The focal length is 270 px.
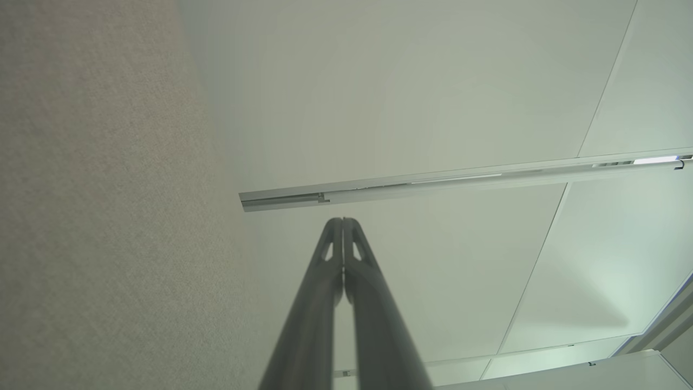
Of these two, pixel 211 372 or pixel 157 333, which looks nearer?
pixel 157 333

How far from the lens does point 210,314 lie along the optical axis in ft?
0.918

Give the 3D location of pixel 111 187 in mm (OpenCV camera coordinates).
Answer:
(-162, -10, 173)

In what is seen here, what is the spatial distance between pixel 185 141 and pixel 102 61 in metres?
0.108

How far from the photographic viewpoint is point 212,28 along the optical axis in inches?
21.02

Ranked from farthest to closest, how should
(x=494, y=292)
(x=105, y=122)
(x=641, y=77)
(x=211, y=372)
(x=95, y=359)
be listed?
(x=494, y=292) → (x=641, y=77) → (x=211, y=372) → (x=105, y=122) → (x=95, y=359)

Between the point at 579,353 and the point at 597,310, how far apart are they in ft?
1.409

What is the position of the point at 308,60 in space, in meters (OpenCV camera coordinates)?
(-0.092, -0.319, 0.592)

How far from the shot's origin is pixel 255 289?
44.2 cm

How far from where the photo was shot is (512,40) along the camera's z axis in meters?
0.610

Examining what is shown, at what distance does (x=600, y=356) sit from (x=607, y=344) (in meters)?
0.098

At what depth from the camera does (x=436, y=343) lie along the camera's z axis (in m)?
1.254

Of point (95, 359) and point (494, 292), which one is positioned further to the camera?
point (494, 292)

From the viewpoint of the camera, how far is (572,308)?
124.6 cm

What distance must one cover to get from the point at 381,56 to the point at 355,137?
0.199 meters

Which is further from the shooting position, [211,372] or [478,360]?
[478,360]

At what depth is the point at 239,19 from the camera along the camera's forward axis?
532 millimetres

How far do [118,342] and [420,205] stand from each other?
31.06 inches

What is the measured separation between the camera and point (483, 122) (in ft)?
2.347

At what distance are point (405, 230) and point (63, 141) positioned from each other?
2.757 ft

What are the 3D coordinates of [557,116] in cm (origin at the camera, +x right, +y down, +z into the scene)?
(58.3, -24.1, 72.7)

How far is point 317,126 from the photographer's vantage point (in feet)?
2.211

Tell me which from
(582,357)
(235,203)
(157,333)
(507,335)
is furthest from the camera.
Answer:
(582,357)
